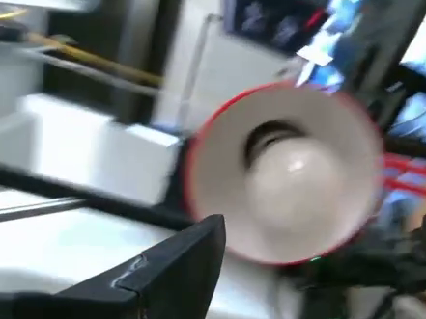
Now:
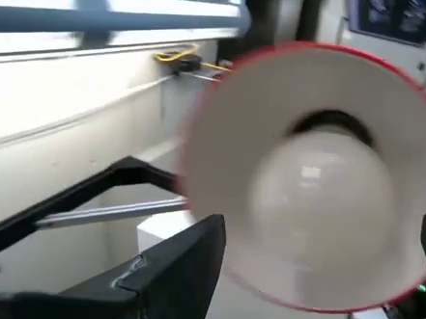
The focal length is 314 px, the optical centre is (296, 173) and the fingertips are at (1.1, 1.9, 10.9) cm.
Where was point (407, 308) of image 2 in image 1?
[313, 275]
